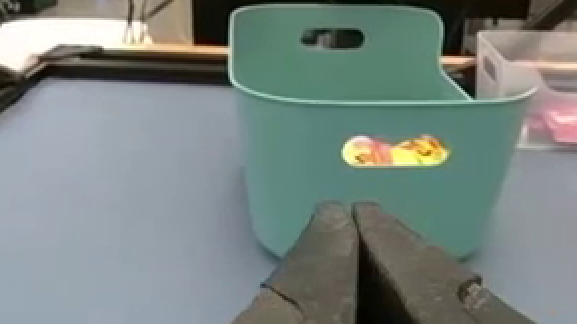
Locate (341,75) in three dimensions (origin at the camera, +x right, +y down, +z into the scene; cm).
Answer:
(5.0, -8.2, 60.6)

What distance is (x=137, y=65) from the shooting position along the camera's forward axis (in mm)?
782

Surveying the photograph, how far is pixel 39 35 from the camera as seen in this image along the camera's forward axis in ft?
6.351

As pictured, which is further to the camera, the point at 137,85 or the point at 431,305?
the point at 137,85

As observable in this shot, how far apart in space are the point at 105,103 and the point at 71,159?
0.484 feet

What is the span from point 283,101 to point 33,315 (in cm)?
18.6

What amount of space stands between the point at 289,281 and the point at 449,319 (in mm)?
19

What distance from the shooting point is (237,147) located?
593mm

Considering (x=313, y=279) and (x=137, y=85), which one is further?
(x=137, y=85)

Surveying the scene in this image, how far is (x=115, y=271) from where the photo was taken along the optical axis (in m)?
0.410

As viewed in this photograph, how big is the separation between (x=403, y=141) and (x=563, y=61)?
434mm

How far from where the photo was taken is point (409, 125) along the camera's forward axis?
354 millimetres

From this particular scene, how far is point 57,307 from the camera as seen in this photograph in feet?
1.230

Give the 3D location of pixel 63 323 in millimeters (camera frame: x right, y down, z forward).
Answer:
(-124, 89, 362)

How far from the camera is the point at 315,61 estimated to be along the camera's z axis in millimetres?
601

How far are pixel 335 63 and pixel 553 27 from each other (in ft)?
0.970

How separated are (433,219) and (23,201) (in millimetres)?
305

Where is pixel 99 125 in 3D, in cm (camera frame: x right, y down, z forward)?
(-18.7, -3.7, 64.0)

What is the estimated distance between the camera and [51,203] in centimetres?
48.9

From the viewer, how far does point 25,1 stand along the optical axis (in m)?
4.811
